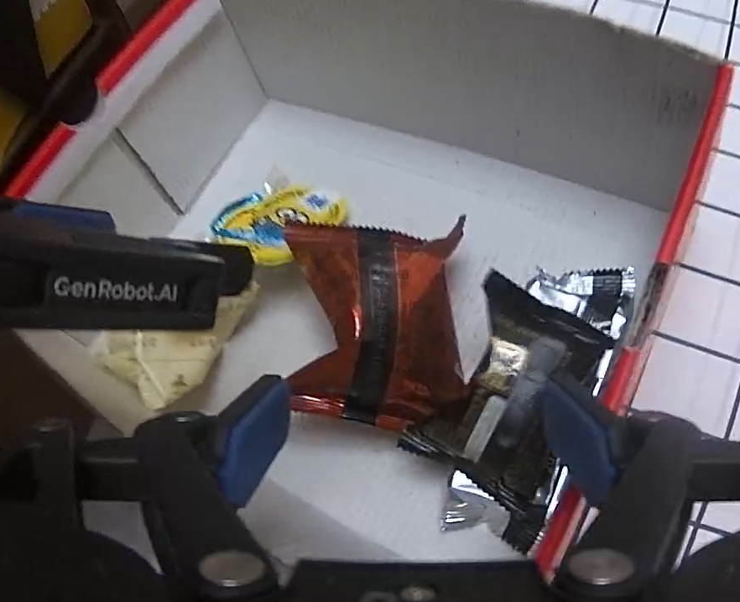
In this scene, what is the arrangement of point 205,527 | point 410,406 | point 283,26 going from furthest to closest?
point 283,26
point 410,406
point 205,527

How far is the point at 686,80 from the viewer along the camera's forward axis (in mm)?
207

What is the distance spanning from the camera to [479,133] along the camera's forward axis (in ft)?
1.02

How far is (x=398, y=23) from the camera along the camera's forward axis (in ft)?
0.90

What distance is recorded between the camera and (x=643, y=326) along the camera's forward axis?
0.548 ft

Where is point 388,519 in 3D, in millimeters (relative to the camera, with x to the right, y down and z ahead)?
(7, 94, 258)

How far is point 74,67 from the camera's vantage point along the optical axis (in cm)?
158.9

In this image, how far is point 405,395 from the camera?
24.3 centimetres

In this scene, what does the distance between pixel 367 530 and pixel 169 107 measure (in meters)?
0.24

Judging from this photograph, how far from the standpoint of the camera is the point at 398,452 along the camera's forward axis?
27.0cm

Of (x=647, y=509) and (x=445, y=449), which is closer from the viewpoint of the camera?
(x=647, y=509)

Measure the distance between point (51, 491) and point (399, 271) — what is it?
0.624ft

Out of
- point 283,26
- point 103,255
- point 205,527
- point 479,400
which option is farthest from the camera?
point 283,26

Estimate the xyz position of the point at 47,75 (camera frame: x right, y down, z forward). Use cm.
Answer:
(-92.9, -60.9, 151.9)

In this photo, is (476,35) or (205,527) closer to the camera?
(205,527)

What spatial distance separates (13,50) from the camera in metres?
1.32

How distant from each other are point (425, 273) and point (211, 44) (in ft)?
0.64

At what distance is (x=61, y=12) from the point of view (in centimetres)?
147.4

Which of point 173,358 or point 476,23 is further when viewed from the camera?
point 173,358

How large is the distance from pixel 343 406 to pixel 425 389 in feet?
0.11

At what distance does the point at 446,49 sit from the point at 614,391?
0.613ft

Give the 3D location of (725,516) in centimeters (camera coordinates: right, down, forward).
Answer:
(14.1, 9.2, 21.4)

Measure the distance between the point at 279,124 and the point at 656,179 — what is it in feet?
0.75
